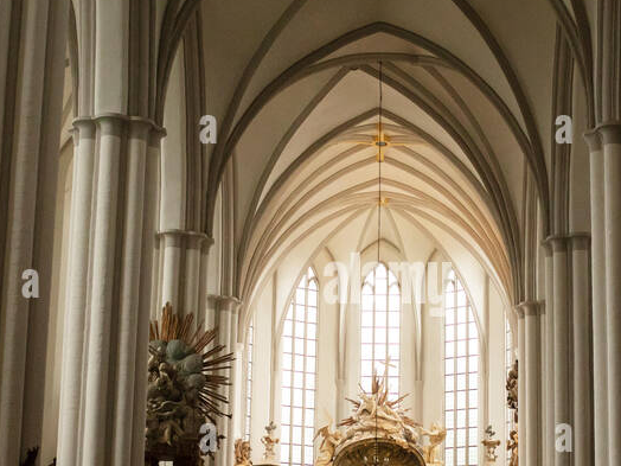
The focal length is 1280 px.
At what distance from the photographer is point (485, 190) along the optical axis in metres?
26.4

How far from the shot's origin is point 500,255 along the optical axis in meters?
31.4

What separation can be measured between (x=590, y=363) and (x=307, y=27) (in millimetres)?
8209

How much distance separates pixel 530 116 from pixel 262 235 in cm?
1042

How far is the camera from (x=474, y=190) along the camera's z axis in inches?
1171

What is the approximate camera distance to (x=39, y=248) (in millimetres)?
10576

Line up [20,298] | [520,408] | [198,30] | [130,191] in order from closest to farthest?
[20,298] < [130,191] < [198,30] < [520,408]

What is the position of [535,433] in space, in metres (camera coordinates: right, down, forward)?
(4.22, 3.76, 23.65)

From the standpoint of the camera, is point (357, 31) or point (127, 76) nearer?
point (127, 76)

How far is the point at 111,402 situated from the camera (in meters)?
14.4

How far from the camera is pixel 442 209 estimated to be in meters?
33.3

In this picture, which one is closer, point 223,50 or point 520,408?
point 223,50

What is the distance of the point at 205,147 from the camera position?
71.4 ft

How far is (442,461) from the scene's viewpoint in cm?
3521

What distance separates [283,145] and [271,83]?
3.89 metres

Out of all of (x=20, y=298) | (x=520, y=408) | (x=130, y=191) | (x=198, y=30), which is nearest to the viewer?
(x=20, y=298)

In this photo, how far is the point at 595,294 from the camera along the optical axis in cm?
1557

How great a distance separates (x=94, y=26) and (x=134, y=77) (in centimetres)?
75

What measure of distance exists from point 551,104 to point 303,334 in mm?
17530

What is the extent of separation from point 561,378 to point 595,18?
258 inches

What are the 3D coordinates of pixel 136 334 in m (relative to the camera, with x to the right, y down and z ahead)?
(-2.05, 1.21, 15.26)

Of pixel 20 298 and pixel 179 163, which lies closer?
pixel 20 298

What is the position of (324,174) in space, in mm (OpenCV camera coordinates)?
(346, -1406, 31578)
